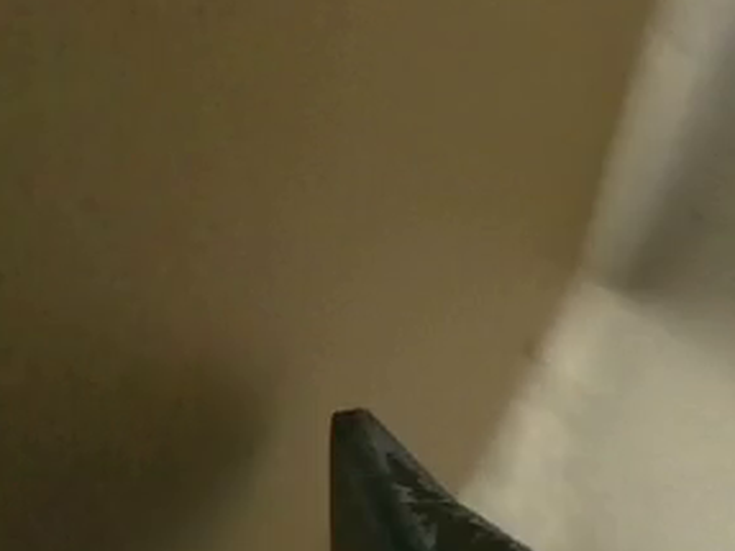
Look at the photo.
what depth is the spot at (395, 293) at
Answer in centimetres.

17.9 cm

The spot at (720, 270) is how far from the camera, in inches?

18.2 in

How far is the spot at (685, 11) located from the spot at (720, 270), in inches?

4.4 in

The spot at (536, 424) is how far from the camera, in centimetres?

54.4 cm

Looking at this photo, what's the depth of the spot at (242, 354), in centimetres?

13.2 cm

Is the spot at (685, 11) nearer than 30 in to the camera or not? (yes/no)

Yes

